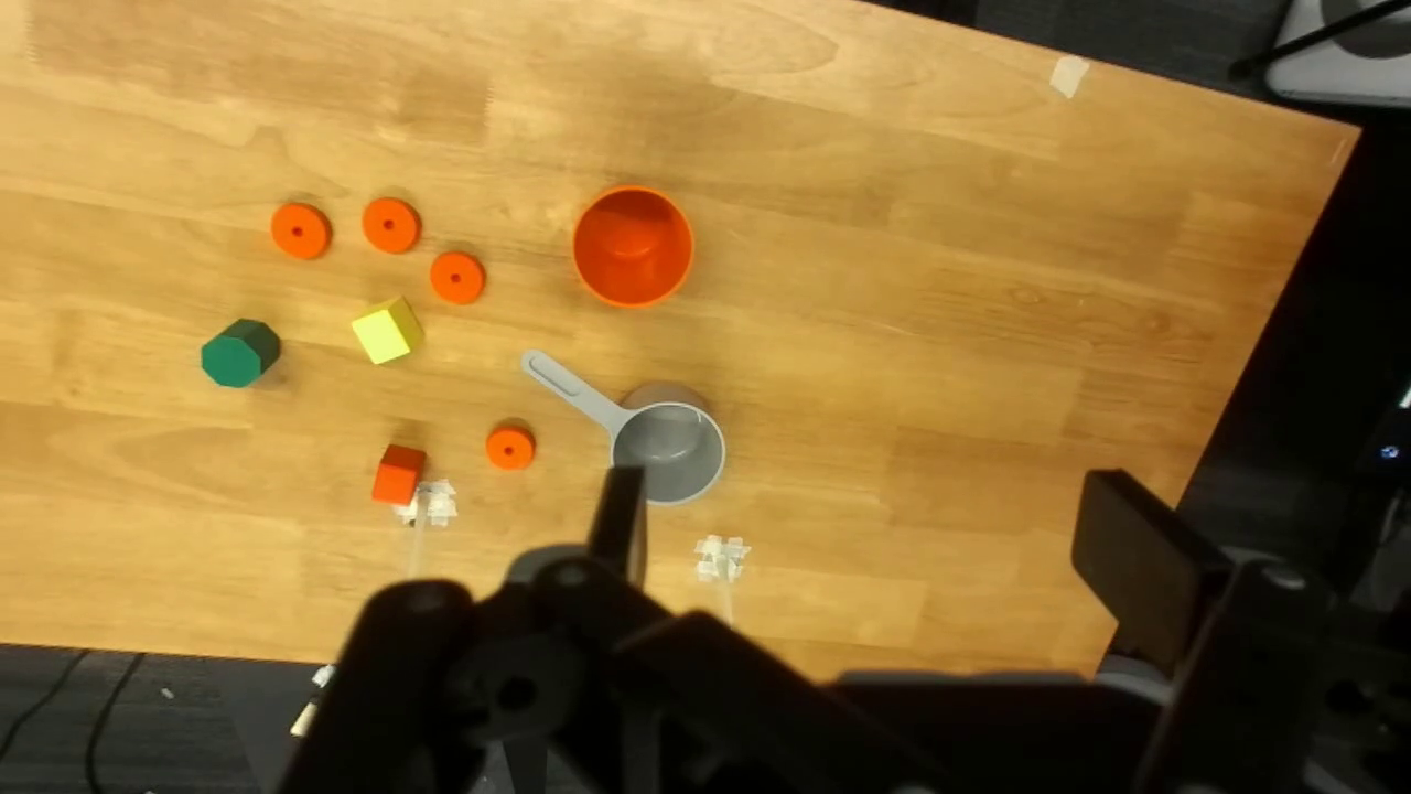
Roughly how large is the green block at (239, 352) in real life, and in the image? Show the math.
Actual size ≈ 5.1 cm
Opposite edges: (213, 379), (267, 325)
Size in the image = √((267 - 213)² + (379 - 325)²) = 76 px
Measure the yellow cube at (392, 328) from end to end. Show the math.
Actual size ≈ 4.0 cm
Opposite edges: (362, 344), (415, 317)
Size in the image = √((415 - 362)² + (344 - 317)²) = 59 px
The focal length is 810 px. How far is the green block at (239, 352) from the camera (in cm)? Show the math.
Depth = focal length × actual size / size in the image = 810 × 5.1 / 76 = 54.4 cm
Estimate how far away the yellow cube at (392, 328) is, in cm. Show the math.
Depth = focal length × actual size / size in the image = 810 × 4.0 / 59 = 54.9 cm
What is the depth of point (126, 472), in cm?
61.0
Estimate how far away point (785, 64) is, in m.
0.56
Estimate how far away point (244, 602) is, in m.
0.67
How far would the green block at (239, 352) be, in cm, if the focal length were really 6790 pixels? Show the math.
Depth = focal length × actual size / size in the image = 6790 × 5.1 / 76 = 455.6 cm
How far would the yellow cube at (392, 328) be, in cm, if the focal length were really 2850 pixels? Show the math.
Depth = focal length × actual size / size in the image = 2850 × 4.0 / 59 = 193.2 cm
